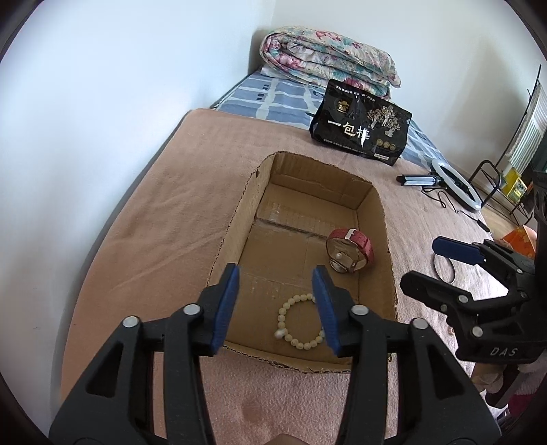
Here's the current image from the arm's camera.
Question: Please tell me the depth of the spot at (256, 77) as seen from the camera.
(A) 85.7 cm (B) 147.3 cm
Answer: A

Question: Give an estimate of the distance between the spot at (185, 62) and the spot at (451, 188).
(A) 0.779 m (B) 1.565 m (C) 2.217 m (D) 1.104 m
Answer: A

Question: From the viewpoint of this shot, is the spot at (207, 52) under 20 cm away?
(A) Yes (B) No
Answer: B

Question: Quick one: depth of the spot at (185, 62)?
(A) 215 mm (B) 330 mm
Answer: B

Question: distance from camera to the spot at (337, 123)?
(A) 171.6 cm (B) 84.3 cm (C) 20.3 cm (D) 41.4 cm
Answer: D

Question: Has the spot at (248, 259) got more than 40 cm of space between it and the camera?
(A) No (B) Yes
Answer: A

